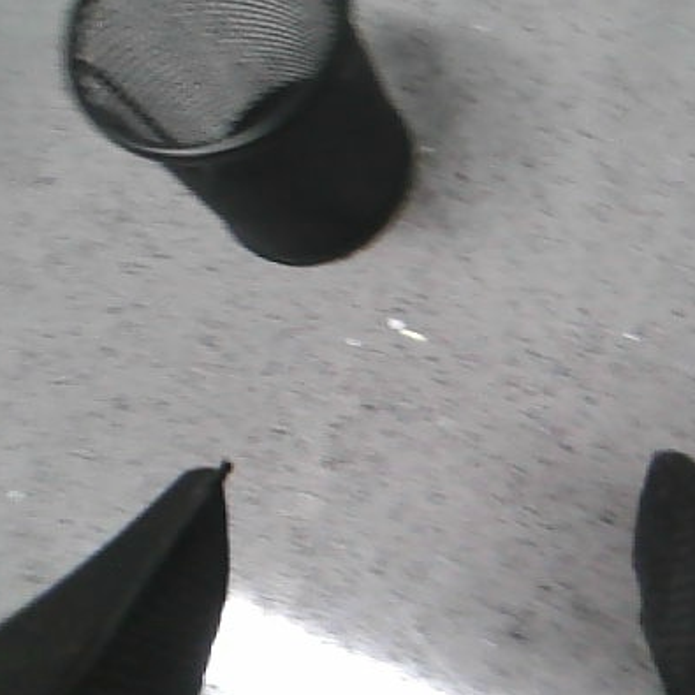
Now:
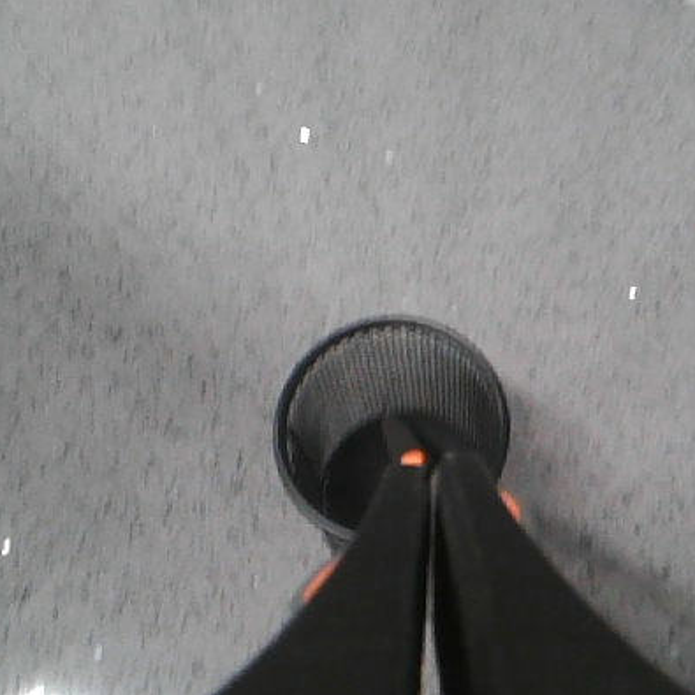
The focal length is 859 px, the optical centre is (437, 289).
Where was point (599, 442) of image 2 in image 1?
[522, 55]
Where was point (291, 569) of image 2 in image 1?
[196, 281]
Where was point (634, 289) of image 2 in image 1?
out of view
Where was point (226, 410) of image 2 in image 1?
[90, 142]
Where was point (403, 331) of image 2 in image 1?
out of view
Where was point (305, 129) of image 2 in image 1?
out of view
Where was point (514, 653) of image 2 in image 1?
on the gripper
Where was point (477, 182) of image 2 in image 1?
out of view
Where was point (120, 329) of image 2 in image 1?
out of view
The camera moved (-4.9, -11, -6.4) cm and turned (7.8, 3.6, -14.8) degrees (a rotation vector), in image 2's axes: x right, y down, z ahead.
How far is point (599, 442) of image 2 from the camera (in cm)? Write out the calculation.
In image 1: (522, 55)
Lens distortion: small
Corrected for the turn = (522, 55) rotated by (-7.8, -3.6, 14.8) degrees = (507, 198)
Disparity in y = 198 - 442 = -244 px
Pixels from centre = 198 - 289 = -91 px
Depth = (focal length * move down - pixels from centre * move ahead) / disparity = (859 * (-11) - (-91) * (-6.4)) / (-244) = (-9449 - 582.4) / (-244) = -10031.4 / (-244) = 41.1 cm
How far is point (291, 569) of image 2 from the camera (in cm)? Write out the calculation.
In image 1: (196, 281)
Lens distortion: small
Corrected for the turn = (196, 281) rotated by (-7.8, -3.6, 14.8) degrees = (131, 328)
Disparity in y = 328 - 569 = -241 px
Pixels from centre = 328 - 289 = 39 px
Depth = (focal length * move down - pixels from centre * move ahead) / disparity = (859 * (-11) - 39 * (-6.4)) / (-241) = (-9449 - (-249.6)) / (-241) = -9199.4 / (-241) = 38.2 cm
